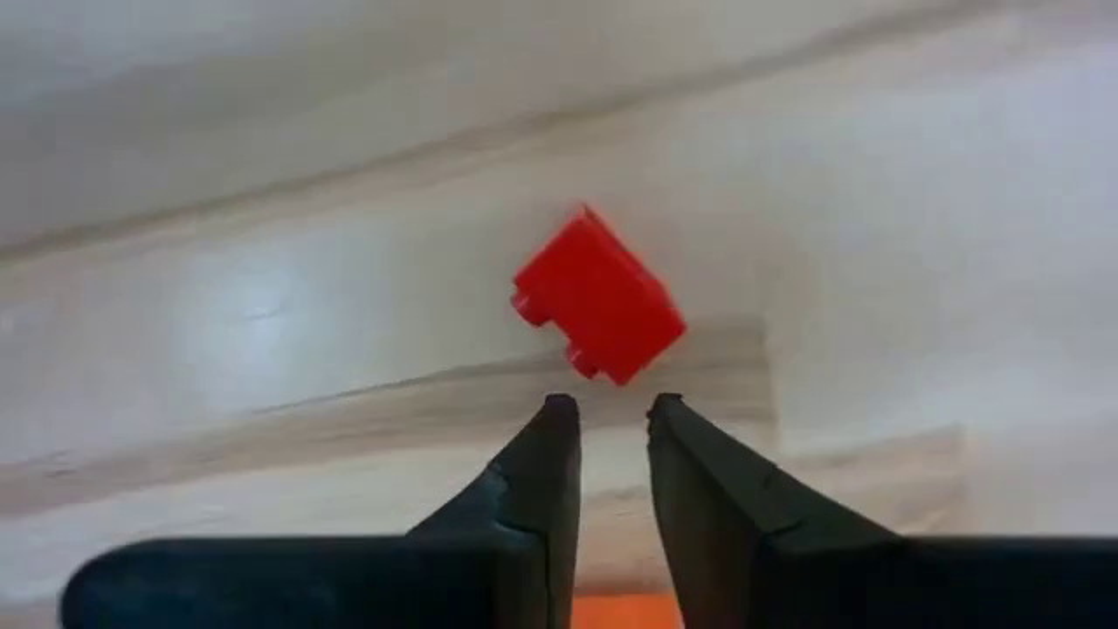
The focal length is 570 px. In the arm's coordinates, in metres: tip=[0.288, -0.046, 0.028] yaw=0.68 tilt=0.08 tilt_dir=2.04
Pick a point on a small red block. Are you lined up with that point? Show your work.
Small red block: pixel (600, 318)
Spot straight below the gripper: (608, 386)
Gap right in the picture ≈ -0.002 m
Gap up in the picture ≈ 0.015 m
Picture right, in the arm's axes = (cos(yaw), sin(yaw)) = (cos(0.68), sin(0.68)) = (0.778, 0.629)
Picture up, in the arm's axes = (-sin(yaw), cos(yaw)) = (-0.629, 0.778)
Move = gap right × picture right + gap up × picture up = -0.002 × (0.778, 0.629) + 0.015 × (-0.629, 0.778) = (-0.011, 0.010) m
Goal = tip + move = (0.288, -0.046) + (-0.011, 0.010) = (0.277, -0.036) m
Length of the move = √((-0.011)² + 0.010²) = 0.015 m
Lined up (within 0.02 m)? 0.015 < 0.02, so yes
